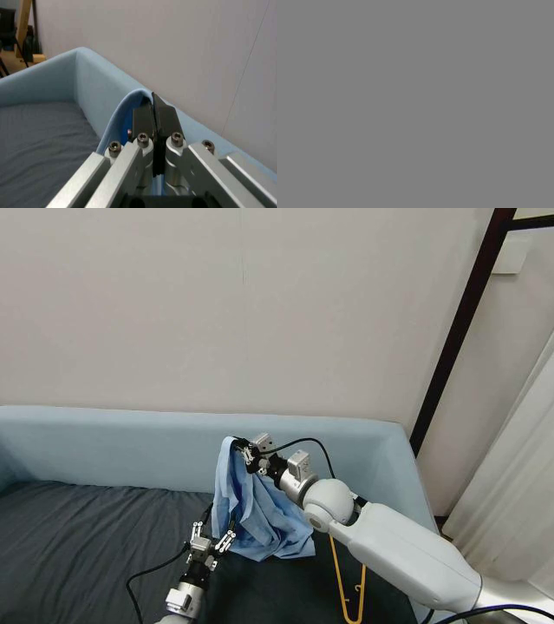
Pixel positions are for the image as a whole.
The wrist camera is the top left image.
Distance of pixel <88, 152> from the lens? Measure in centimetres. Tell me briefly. In camera coordinates, pixel <88, 152> has a depth of 83.4 cm.
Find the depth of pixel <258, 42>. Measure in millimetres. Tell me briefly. In camera coordinates, pixel <258, 42> has a depth of 424 mm.
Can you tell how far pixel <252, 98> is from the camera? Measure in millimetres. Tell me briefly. Relative to the camera, pixel <252, 98> sits at a depth of 449 mm.
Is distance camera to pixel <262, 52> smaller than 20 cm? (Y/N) N
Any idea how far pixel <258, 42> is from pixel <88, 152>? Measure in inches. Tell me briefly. A string stretched from pixel <258, 42> to pixel <88, 152> would measure 33.6 in.
